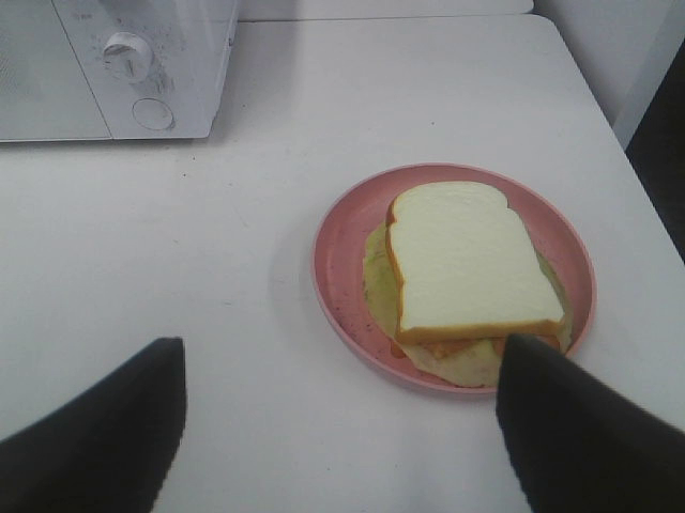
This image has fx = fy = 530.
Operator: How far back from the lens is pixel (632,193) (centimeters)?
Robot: 48.7 centimeters
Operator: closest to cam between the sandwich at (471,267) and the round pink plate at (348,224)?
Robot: the sandwich
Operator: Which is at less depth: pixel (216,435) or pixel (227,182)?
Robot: pixel (216,435)
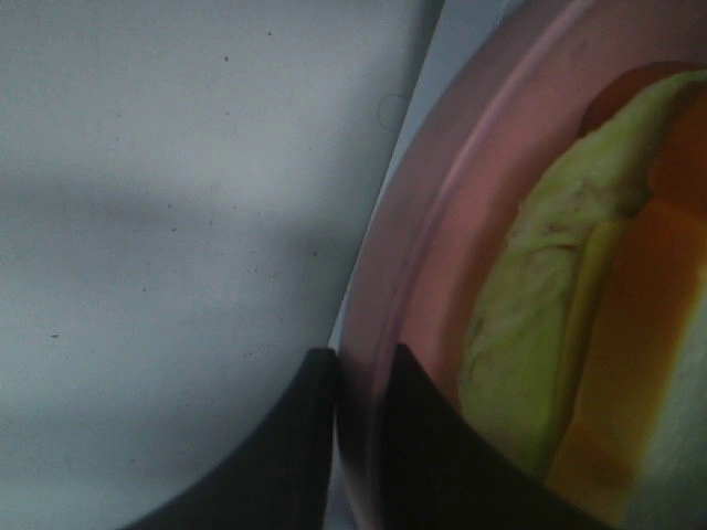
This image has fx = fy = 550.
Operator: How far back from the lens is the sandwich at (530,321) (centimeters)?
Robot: 14.9 centimeters
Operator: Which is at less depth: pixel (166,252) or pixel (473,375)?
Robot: pixel (473,375)
